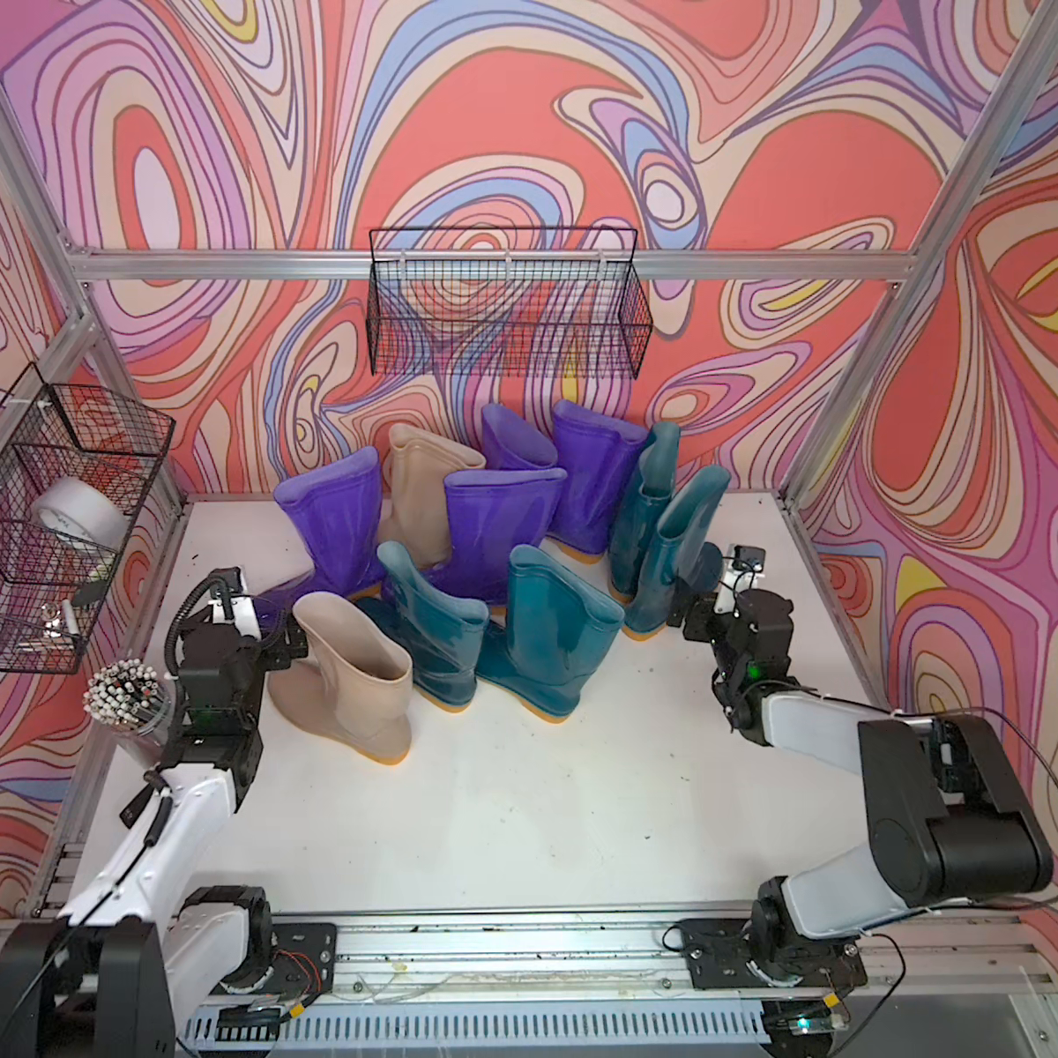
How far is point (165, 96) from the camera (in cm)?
77.7
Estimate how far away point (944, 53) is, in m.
0.748
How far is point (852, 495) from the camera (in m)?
1.093
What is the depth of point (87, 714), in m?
0.759
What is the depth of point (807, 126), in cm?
80.2
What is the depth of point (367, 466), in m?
0.905
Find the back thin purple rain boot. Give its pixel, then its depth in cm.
(510, 440), 98.2 cm
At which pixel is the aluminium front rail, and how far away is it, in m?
(555, 962), 0.764 m
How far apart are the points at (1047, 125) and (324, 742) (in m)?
1.151
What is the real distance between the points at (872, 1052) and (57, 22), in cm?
143.3
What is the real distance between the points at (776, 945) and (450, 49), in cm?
105.4
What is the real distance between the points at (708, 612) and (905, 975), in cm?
42.6
